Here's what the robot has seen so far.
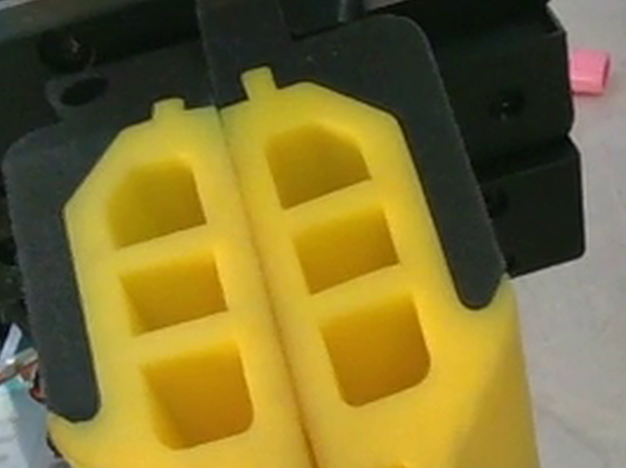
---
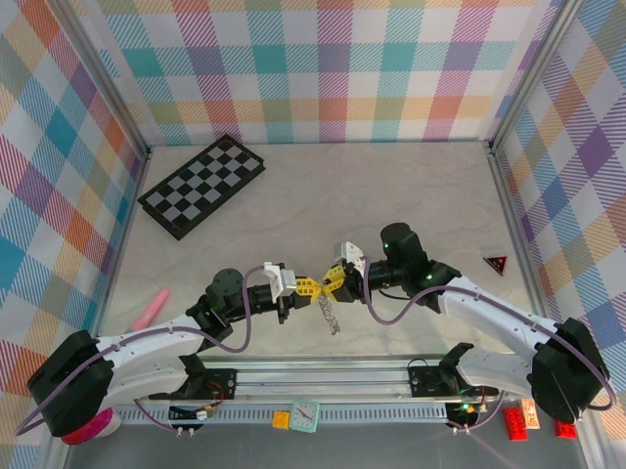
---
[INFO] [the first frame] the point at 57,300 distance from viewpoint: 10 cm
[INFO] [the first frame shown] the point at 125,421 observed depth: 10 cm
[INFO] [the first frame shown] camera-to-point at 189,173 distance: 11 cm
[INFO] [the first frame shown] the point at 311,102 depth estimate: 11 cm
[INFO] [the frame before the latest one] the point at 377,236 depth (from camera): 10 cm
